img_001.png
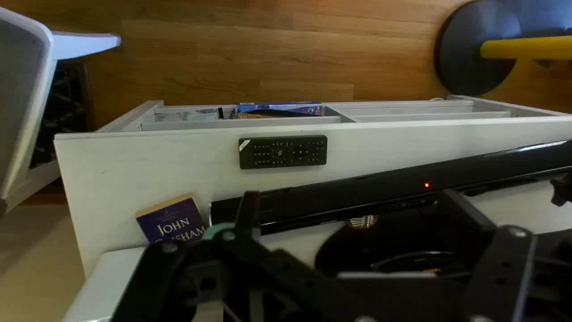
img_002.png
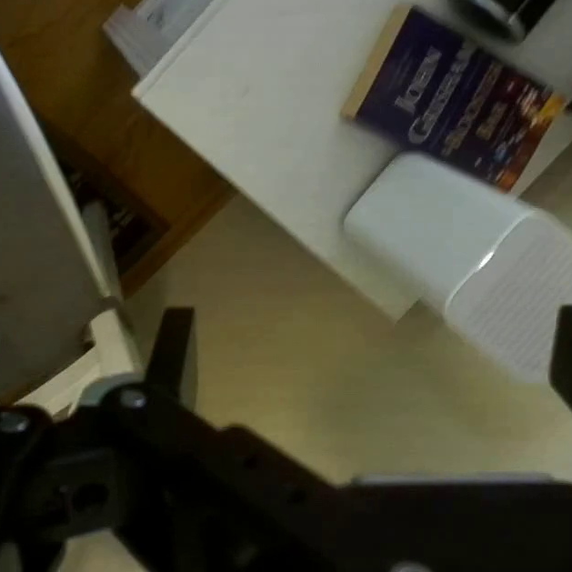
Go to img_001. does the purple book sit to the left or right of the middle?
left

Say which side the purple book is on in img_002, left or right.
right

